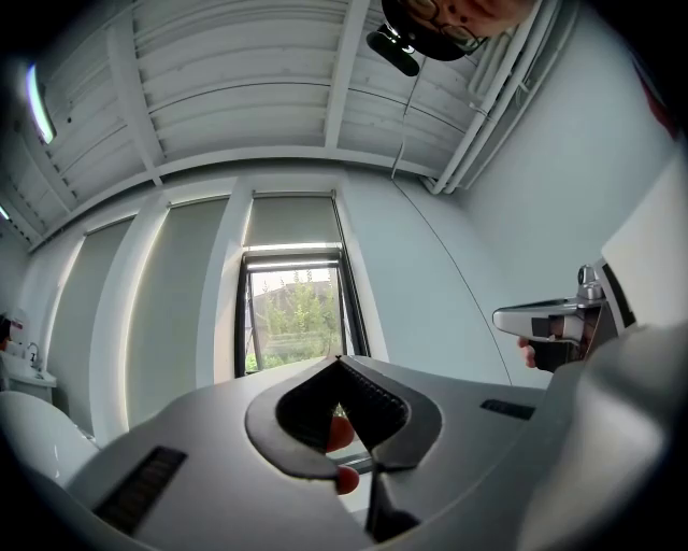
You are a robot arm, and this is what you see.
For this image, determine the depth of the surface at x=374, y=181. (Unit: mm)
1384
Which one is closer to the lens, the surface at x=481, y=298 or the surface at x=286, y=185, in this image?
surface at x=481, y=298
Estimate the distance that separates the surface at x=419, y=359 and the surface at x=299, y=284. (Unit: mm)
923
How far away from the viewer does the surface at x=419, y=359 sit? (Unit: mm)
685
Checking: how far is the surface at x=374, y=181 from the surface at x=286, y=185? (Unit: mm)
805
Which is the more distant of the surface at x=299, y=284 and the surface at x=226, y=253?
surface at x=299, y=284
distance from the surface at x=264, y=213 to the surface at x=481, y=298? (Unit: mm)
1781
